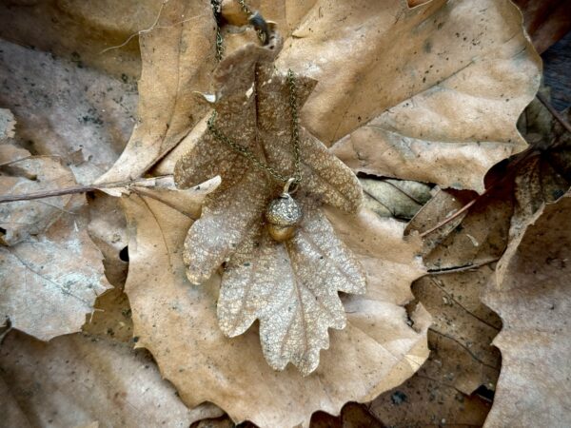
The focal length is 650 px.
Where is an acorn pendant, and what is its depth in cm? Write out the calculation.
Pixel: (283, 216)
Opposite edges: (279, 242), (288, 181)
Span in the image = sqrt((288 - 279)^2 + (242 - 181)^2) = 62 px
Physical span: about 1.9 cm
Distance from the camera = focal length * physical span / span in the image = 650 * 1.9 / 62 = 19.9 cm
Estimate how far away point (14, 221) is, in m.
0.207
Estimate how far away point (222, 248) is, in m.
0.203
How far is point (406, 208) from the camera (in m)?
0.229
